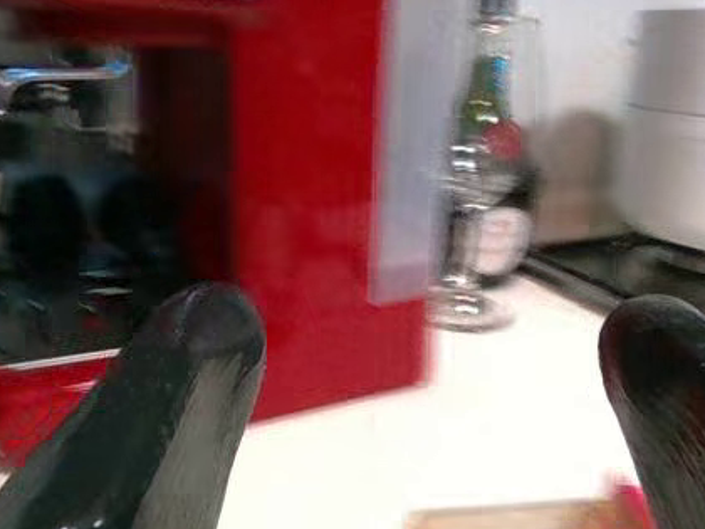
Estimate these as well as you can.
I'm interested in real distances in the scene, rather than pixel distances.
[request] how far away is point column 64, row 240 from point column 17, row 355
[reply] Approx. 13.2 centimeters.
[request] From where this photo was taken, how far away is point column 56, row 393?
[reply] Approx. 28.9 centimeters.
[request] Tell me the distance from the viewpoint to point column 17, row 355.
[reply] Approx. 30.6 centimeters.
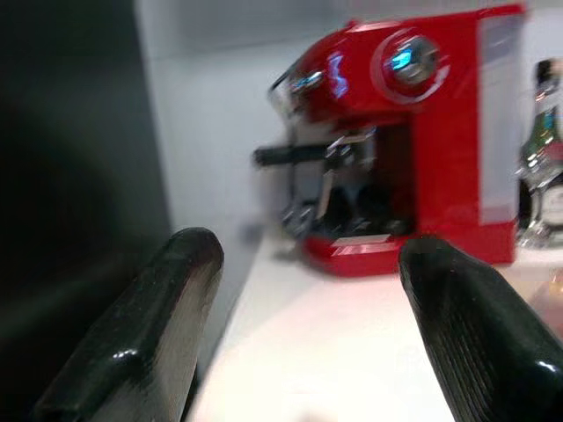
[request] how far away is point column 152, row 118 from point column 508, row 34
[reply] Approx. 51.7 centimeters.
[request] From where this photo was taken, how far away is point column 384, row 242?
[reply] Approx. 42.0 centimeters.
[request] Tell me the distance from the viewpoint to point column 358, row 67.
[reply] Approx. 37.7 centimeters.
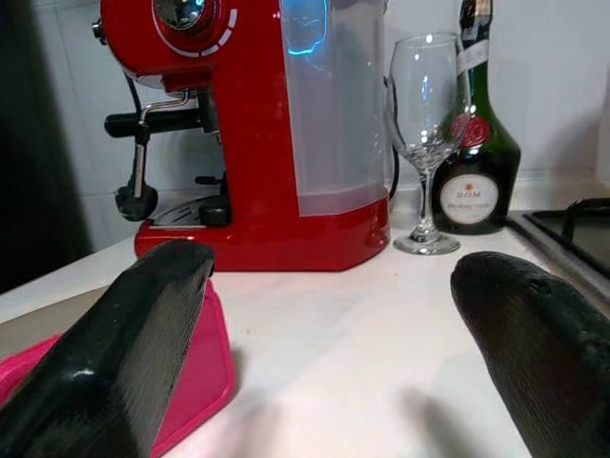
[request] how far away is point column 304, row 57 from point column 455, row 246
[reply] Approx. 22.9 centimeters.
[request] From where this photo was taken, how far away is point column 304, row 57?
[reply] Approx. 30.9 centimeters.
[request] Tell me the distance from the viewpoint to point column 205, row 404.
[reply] Approx. 18.2 centimeters.
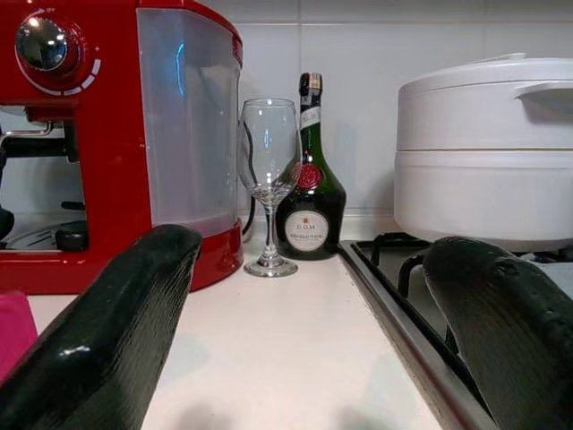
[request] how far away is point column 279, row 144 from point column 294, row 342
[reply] Approx. 21.9 centimeters.
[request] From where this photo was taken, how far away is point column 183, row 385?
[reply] Approx. 22.0 centimeters.
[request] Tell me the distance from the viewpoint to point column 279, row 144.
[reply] Approx. 40.4 centimeters.
